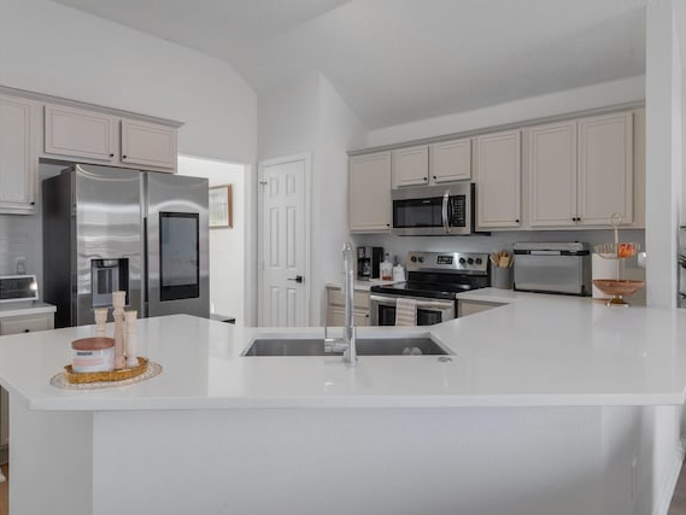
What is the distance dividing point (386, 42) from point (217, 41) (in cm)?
155

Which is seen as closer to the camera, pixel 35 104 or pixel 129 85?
pixel 35 104

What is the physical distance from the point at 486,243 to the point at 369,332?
8.47 feet

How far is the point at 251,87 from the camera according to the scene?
4908 mm

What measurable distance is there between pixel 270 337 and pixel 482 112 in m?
3.26

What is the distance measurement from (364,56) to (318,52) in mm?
433

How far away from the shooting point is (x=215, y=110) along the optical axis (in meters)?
4.60

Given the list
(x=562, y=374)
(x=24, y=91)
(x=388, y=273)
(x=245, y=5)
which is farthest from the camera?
(x=388, y=273)

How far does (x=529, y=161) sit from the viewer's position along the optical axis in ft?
12.1

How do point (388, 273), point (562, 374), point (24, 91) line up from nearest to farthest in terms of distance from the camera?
point (562, 374)
point (24, 91)
point (388, 273)

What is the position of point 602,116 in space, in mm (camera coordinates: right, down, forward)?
(1797, -979, 3336)

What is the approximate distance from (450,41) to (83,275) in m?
3.14

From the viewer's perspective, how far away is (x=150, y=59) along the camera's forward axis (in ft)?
13.5

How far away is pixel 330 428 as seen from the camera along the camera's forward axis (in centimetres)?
136

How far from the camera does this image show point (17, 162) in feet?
9.90

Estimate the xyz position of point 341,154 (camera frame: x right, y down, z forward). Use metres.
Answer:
(-0.01, -1.02, 4.74)

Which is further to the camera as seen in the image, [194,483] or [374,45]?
[374,45]

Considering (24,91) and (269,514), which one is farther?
(24,91)

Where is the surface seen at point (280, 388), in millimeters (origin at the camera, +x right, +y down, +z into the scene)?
(-159, 334, 1205)

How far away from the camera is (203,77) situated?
4491 mm

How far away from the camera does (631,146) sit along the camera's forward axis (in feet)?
10.5

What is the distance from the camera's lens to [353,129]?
4870mm

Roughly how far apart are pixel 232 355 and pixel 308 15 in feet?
10.6
